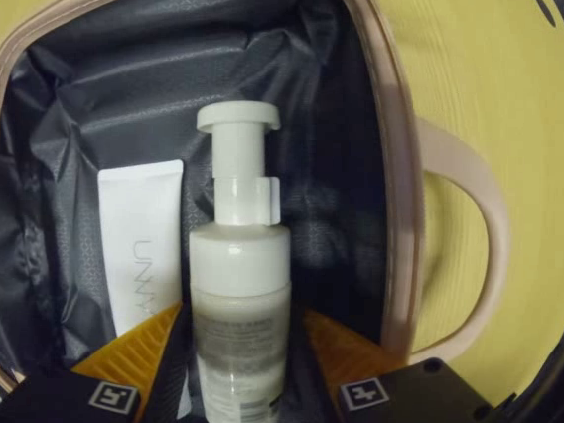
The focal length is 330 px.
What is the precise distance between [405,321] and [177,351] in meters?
0.085

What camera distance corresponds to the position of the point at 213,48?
0.163m

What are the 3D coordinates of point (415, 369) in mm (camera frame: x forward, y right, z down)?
(78, 40, 52)

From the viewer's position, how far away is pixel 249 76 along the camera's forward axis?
164 millimetres

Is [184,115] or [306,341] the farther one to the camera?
[184,115]

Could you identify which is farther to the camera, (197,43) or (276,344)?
(197,43)

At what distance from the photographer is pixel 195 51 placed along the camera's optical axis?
164 mm

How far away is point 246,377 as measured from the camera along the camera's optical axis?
0.111 meters

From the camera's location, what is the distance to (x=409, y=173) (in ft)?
0.356

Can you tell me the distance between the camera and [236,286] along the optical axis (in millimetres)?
106

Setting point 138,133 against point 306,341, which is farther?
point 138,133

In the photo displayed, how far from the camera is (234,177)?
113 millimetres

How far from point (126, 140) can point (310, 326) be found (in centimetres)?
15.3

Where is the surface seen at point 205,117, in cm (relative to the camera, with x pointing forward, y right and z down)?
(11.2, -2.7, -3.9)

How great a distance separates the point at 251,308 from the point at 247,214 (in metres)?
0.037

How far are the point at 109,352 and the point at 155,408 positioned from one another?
3.3 cm

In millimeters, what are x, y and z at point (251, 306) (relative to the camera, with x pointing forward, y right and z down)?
(107, -9, 37)

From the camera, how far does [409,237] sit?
0.365ft

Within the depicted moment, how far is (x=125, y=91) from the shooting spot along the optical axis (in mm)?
173

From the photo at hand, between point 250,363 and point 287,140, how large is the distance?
118 millimetres
